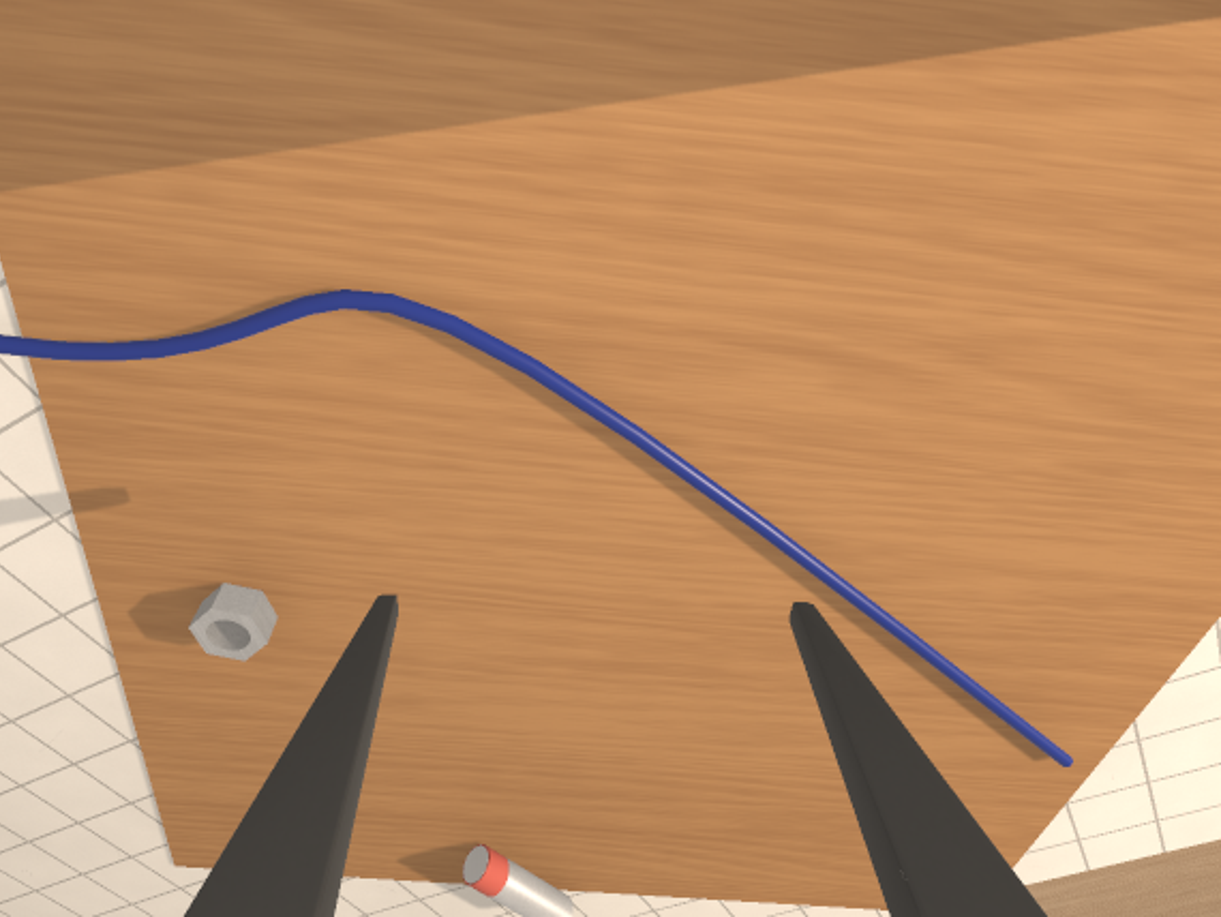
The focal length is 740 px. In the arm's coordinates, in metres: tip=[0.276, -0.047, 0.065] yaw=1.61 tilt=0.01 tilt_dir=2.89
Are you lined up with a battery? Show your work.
Battery: pixel (513, 885)
Going straight down, the gripper lands at: (578, 408)
Gap right in the image ≈ -0.017 m
Gap up in the image ≈ -0.207 m
Image right, in the arm's axes = (cos(yaw), sin(yaw)) = (cos(1.61), sin(1.61)) = (-0.039, 0.999)
Image up, in the arm's axes = (-sin(yaw), cos(yaw)) = (-0.999, -0.039)
Move = gap right * image right + gap up * image up = -0.017 * (-0.039, 0.999) + (-0.207) * (-0.999, -0.039) = (0.207, -0.009) m
New position = tip + move = (0.276, -0.047) + (0.207, -0.009) = (0.483, -0.056) m
Distance to move = sqrt(0.207^2 + (-0.009)^2) = 0.207 m
Lined up (within 0.02 m)? 0.207 >= 0.02, so no
